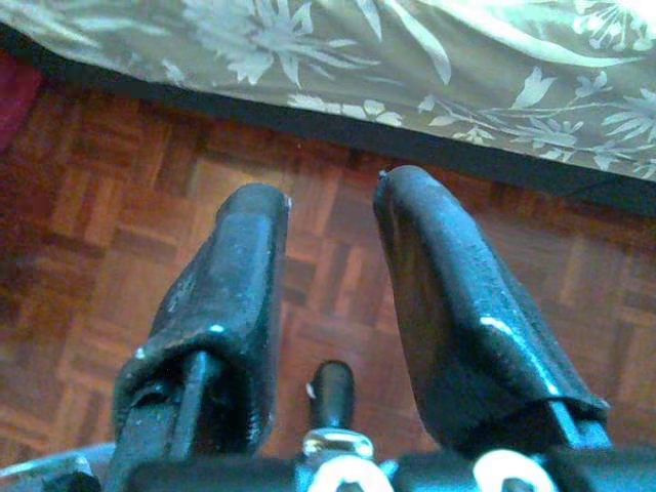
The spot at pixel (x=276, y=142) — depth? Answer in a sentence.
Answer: The distance between the lens and the spot at pixel (x=276, y=142) is 29.6 inches.
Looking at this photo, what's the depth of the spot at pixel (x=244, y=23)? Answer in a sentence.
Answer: The distance from the camera to the spot at pixel (x=244, y=23) is 15.6 inches.
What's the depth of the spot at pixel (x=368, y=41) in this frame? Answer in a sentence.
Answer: In camera coordinates, the spot at pixel (x=368, y=41) has a depth of 15.0 inches.
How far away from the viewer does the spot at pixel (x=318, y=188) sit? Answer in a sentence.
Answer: The estimated depth of the spot at pixel (x=318, y=188) from the camera is 29.2 inches.
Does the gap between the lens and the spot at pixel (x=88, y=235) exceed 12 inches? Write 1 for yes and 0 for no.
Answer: 1
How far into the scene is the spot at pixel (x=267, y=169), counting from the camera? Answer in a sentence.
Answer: Relative to the camera, the spot at pixel (x=267, y=169) sits at a depth of 29.5 inches.
